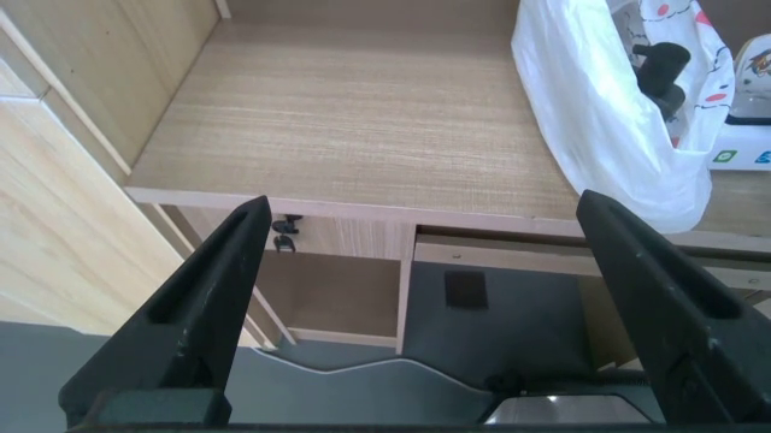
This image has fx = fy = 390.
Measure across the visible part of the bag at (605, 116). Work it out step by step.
Physical size ~ 17.0 cm
Edge pixels: (536, 116), (725, 116)
Size in the image = 725 - 536 = 189 px
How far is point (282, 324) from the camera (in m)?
0.89
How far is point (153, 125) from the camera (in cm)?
45.6
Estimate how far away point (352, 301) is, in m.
0.96
